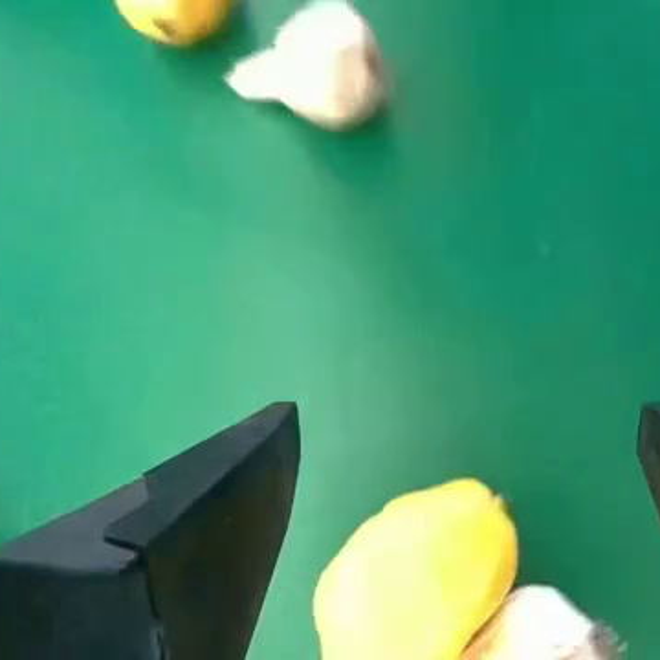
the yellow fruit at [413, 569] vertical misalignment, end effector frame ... down by 61 millimetres
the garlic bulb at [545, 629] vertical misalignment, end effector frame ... down by 78 millimetres
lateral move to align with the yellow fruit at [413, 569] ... left by 11 millimetres
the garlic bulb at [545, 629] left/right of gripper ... right
